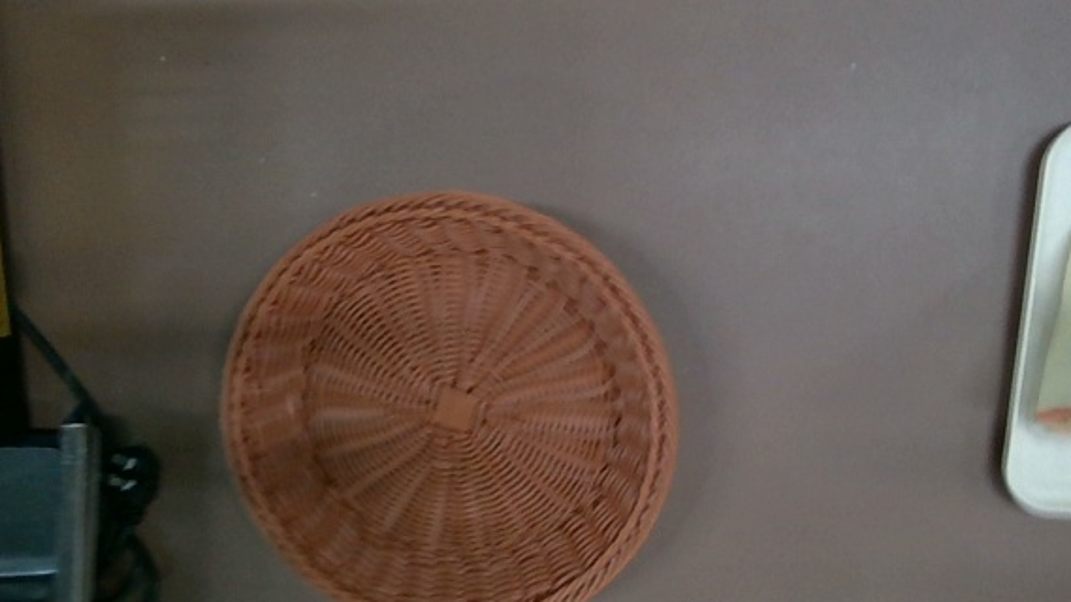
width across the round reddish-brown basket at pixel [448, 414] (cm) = 29.4
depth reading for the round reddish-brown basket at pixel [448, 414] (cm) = 50.8
